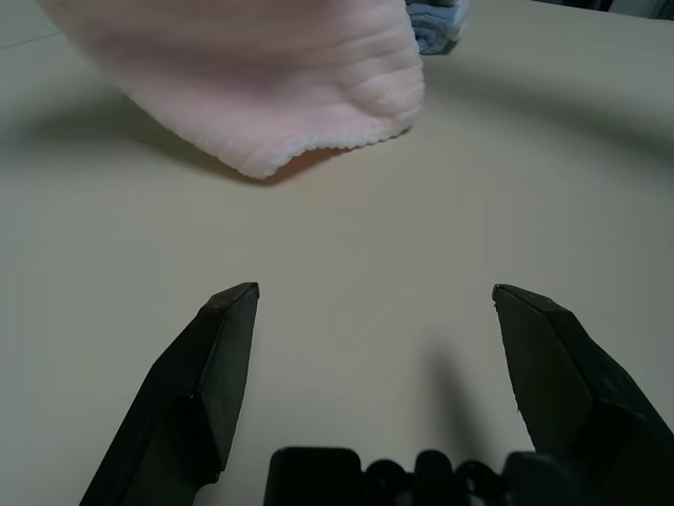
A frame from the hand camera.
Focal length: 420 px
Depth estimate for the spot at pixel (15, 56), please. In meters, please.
0.328 meters.
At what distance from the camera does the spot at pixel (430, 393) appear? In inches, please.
5.9 inches.
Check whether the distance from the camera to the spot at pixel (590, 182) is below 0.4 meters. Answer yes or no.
Yes.
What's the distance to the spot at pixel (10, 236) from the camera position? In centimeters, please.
18.7 centimeters.
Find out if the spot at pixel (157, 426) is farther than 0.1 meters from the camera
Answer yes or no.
No.
